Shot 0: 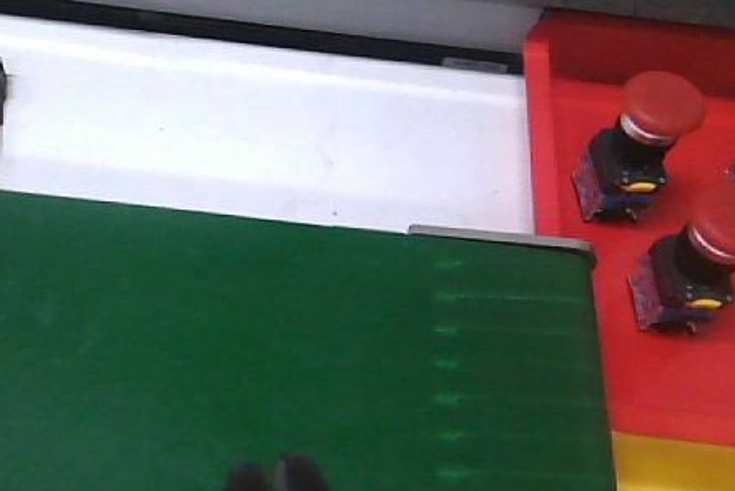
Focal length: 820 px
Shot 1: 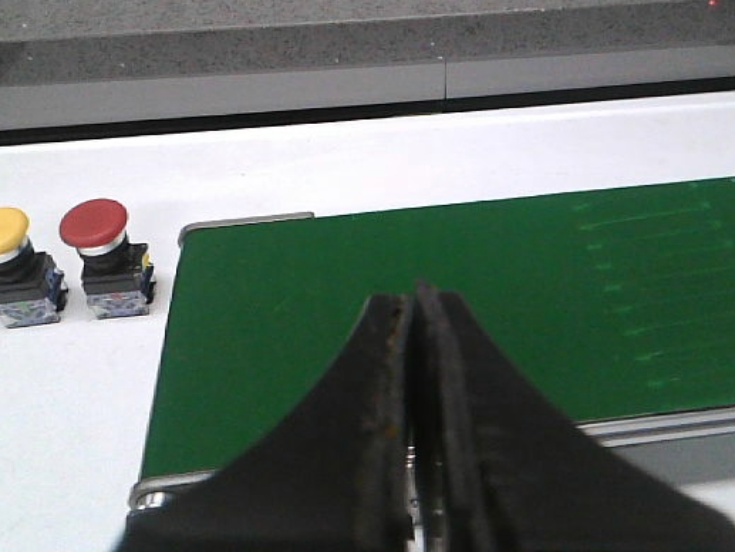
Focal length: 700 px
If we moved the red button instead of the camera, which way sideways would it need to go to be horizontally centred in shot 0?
left
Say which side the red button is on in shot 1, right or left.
left
